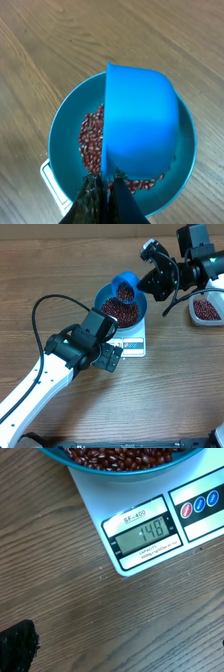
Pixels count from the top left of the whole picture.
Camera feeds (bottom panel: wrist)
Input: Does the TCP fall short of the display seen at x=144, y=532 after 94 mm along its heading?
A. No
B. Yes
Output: B.
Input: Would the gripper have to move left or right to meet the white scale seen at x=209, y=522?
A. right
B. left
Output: A.
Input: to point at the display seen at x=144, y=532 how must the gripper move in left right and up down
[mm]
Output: Right by 9 mm and up by 8 mm.
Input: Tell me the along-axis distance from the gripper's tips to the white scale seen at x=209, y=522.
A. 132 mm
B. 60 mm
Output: A.
